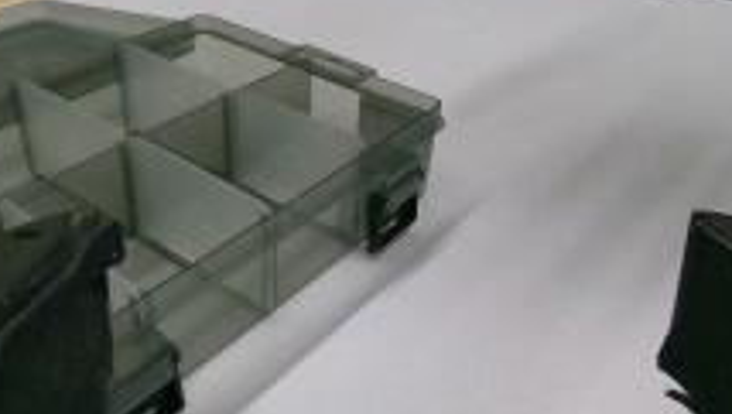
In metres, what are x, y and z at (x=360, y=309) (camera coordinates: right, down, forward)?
(-0.002, 0.034, 0.243)

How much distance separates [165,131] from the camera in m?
0.257

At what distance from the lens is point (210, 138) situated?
0.911 feet

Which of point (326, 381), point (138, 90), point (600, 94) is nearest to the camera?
point (326, 381)

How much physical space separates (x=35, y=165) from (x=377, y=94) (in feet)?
0.452

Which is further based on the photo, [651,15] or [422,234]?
[651,15]

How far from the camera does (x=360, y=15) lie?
47.6 cm

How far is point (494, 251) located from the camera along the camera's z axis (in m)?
0.278

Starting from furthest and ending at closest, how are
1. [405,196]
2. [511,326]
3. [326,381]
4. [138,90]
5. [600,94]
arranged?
[600,94], [138,90], [405,196], [511,326], [326,381]

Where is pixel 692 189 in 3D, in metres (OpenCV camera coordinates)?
(0.142, -0.007, 0.328)

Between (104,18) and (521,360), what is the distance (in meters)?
0.291

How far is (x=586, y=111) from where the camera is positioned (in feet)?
1.265

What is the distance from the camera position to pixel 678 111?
15.67 inches

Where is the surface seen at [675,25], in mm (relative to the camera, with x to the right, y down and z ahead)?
(208, -121, 512)

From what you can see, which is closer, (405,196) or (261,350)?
(261,350)

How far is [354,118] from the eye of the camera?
304 mm

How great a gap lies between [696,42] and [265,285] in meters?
0.382

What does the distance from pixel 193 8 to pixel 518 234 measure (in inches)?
10.78

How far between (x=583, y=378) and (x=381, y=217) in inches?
3.34

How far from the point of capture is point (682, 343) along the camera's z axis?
101 millimetres

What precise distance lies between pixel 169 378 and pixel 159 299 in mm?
20

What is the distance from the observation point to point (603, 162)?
34.3cm

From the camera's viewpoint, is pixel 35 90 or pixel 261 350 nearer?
pixel 261 350
